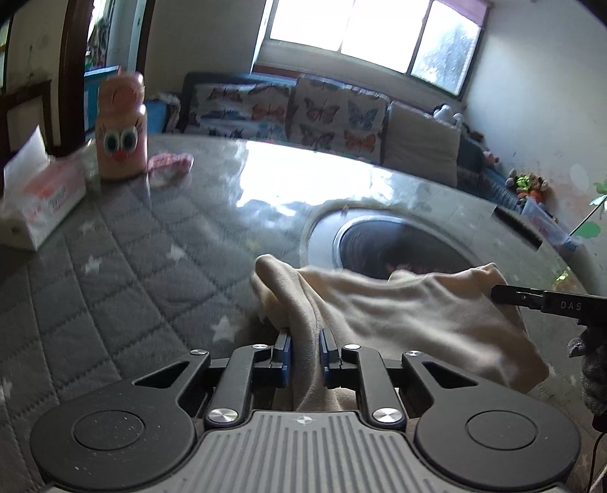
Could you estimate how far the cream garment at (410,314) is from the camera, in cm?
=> 21.5 centimeters
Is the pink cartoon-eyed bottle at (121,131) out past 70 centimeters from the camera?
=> No
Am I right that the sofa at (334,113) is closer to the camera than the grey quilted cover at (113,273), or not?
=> No
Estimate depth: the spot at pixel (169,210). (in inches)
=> 12.0 inches
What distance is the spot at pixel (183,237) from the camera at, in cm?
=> 27.4 centimeters
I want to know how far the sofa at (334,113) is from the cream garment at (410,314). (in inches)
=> 66.4 inches
